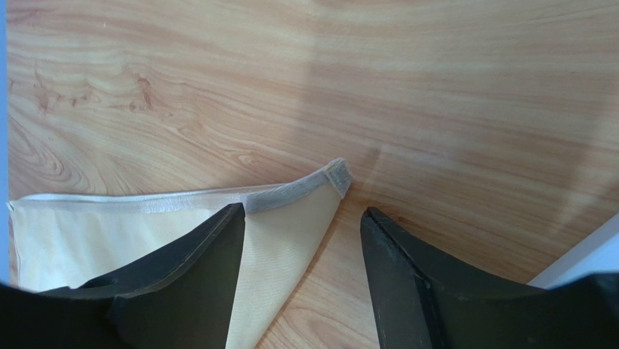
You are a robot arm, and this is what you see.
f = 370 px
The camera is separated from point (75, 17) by 29.7 cm.
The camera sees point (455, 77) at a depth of 12.9 cm.
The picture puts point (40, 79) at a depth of 35.0 cm.
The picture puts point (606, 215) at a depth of 10.7 cm.
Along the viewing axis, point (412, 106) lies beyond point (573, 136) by 2.8 cm.
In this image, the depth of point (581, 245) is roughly 10.8 cm.
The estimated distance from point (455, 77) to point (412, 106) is 1.8 cm.
